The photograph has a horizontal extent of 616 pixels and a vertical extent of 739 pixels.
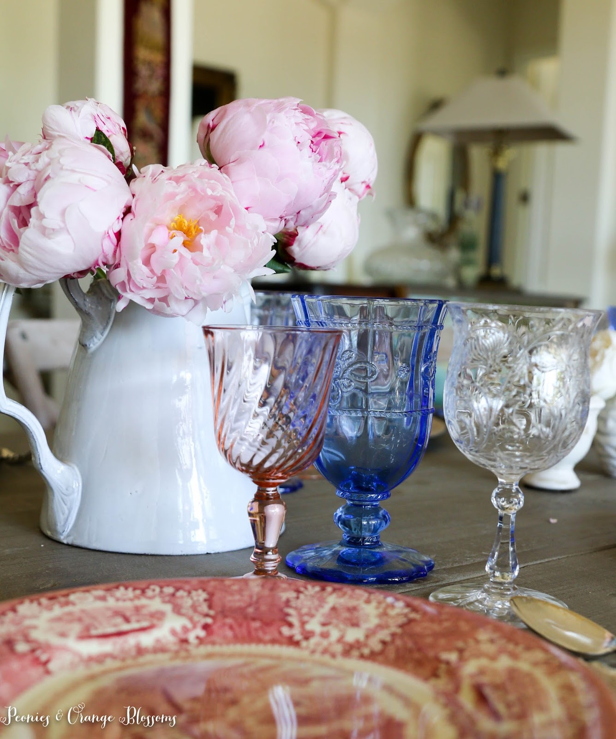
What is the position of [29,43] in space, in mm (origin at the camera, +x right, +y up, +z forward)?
(-1106, 1293, 3254)

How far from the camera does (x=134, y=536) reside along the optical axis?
1.96ft

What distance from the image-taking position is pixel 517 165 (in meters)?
5.20

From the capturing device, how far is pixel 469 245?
425 cm

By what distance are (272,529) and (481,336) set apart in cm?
19

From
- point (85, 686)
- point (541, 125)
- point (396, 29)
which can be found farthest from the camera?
point (396, 29)

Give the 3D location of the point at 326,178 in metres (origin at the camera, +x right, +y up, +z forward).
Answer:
(0.01, 0.12, 0.54)

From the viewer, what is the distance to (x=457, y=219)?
494 centimetres

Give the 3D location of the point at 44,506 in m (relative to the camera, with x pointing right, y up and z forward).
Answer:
(-0.21, -0.11, 0.66)

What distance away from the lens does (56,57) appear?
312 cm

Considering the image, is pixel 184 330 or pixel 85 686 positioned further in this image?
pixel 184 330

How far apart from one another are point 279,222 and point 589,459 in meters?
0.73

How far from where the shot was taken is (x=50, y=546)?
2.04 ft

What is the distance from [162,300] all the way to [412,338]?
7.1 inches

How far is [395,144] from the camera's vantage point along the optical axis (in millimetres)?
4562

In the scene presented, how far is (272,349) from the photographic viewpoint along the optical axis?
0.48m

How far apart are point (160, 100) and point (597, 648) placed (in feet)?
8.69

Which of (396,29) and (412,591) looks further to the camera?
(396,29)

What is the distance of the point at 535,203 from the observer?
510cm

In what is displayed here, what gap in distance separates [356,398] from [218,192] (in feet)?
0.59

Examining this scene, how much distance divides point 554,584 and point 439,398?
1.81 ft

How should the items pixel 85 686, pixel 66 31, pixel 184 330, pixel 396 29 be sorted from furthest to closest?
pixel 396 29, pixel 66 31, pixel 184 330, pixel 85 686

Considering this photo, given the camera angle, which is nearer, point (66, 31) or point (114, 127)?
point (114, 127)
